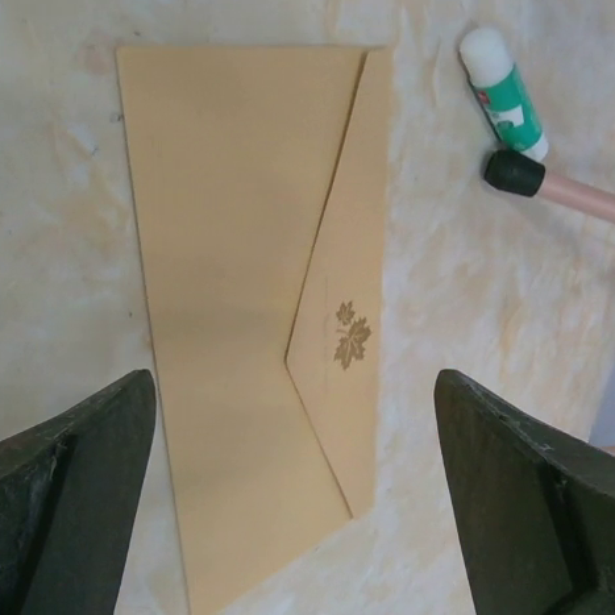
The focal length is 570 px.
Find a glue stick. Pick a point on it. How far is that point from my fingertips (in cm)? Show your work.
Where the fingertips would meet: at (294, 381), depth ≈ 14.9 cm
Glue stick: at (485, 55), depth ≈ 23.8 cm
Ahead = object depth - fingertip depth = 23.8 - 14.9 = 8.9 cm
Right of the fingertips ≈ 7.8 cm
Down from the fingertips ≈ -12.4 cm
Total distance = √(ahead² + right² + down²) = √(8.9² + 7.8² + (-12.4)²) = 17.1 cm
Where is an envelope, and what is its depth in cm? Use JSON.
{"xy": [253, 120], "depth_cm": 18.5}
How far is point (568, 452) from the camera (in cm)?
9.0
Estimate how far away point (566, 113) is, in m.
0.331
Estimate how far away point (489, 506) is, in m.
0.106
